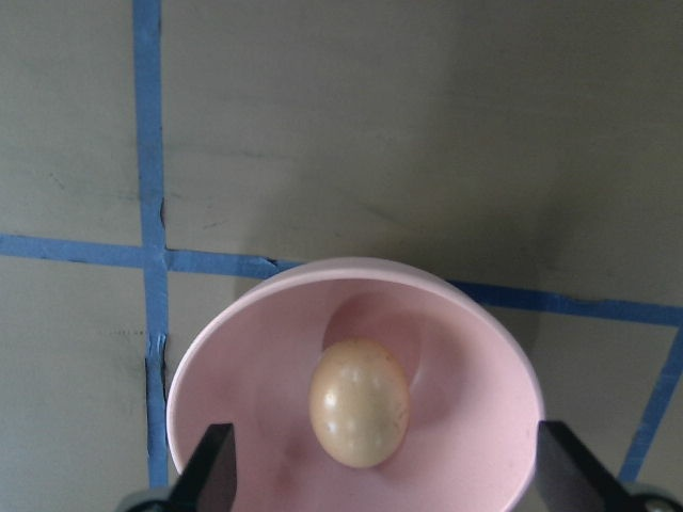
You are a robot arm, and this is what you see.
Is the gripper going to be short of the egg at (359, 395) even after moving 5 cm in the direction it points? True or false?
False.
